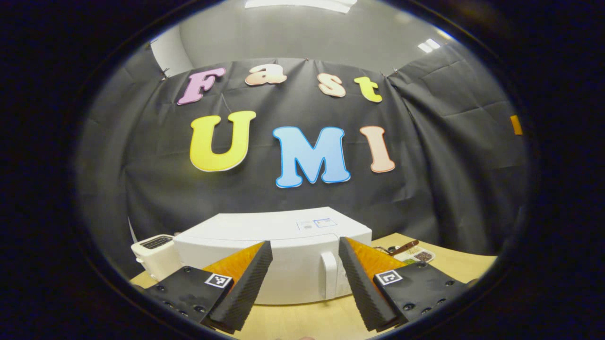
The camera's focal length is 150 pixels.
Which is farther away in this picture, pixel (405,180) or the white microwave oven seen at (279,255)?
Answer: pixel (405,180)
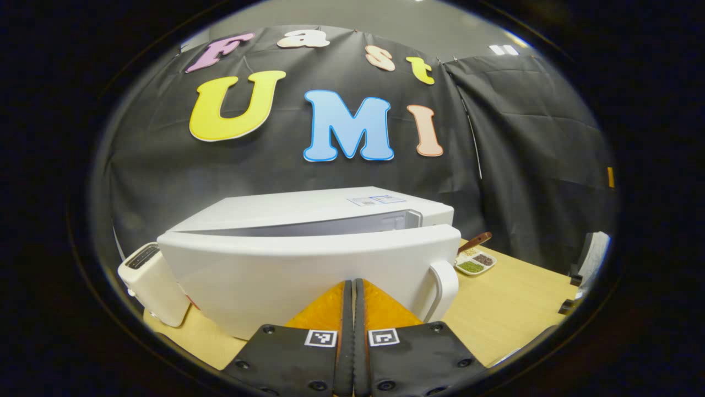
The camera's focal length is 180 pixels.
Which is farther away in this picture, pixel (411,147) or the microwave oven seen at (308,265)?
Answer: pixel (411,147)
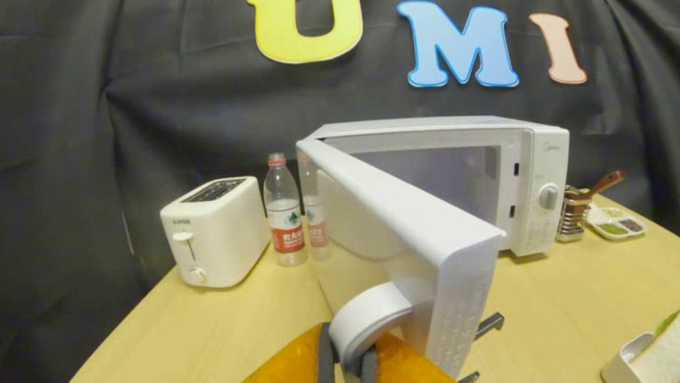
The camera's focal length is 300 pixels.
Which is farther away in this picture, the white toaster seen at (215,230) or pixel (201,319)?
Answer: the white toaster seen at (215,230)
